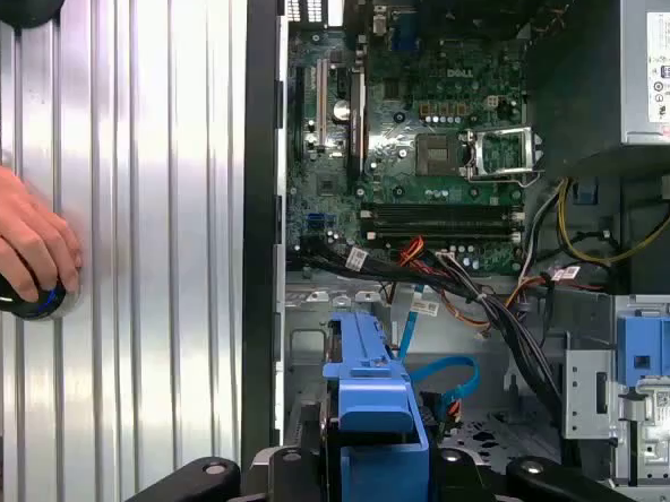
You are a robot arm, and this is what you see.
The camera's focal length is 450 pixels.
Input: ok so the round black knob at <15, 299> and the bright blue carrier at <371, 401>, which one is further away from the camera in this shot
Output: the round black knob
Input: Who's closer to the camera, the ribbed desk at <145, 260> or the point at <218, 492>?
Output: the point at <218, 492>
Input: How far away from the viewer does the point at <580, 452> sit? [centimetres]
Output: 33.0 centimetres
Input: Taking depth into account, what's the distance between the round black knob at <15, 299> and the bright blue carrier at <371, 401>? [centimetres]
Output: 42.0 centimetres
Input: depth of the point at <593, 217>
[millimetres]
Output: 464 millimetres
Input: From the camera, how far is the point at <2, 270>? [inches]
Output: 15.3 inches
